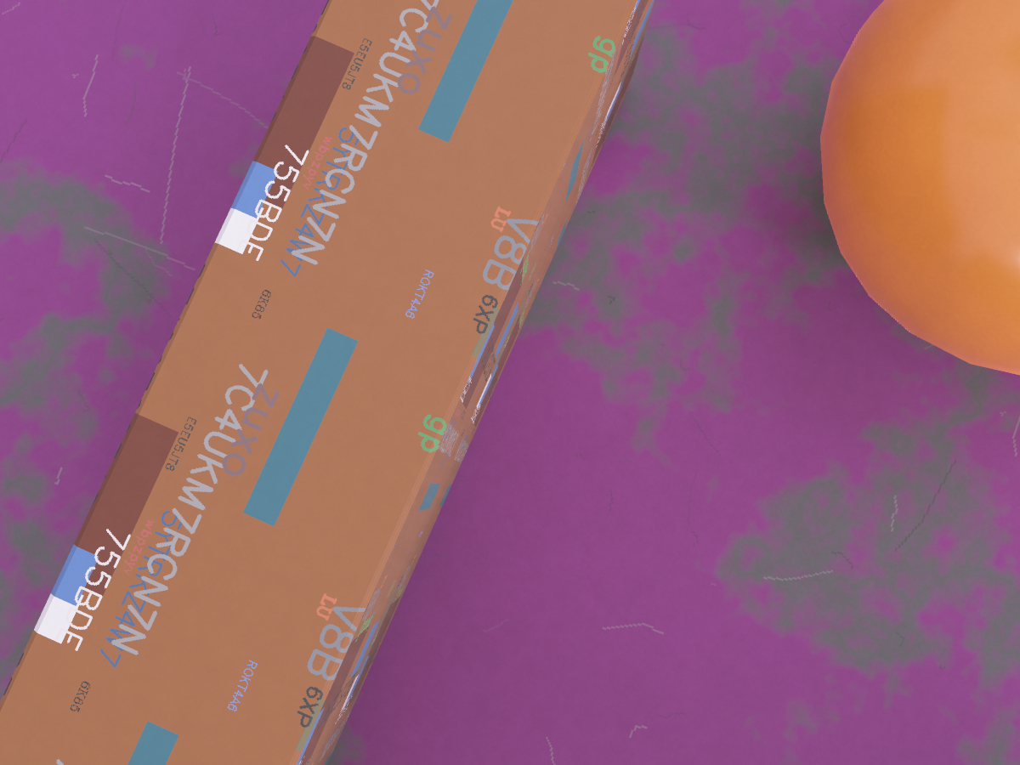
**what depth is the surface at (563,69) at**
roughly 18 cm

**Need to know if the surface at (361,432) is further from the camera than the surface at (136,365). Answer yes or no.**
no

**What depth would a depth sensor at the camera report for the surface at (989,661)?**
roughly 26 cm

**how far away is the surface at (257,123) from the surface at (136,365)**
roughly 6 cm

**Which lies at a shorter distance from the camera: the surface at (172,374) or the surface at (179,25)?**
the surface at (172,374)

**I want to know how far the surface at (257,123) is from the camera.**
roughly 27 cm

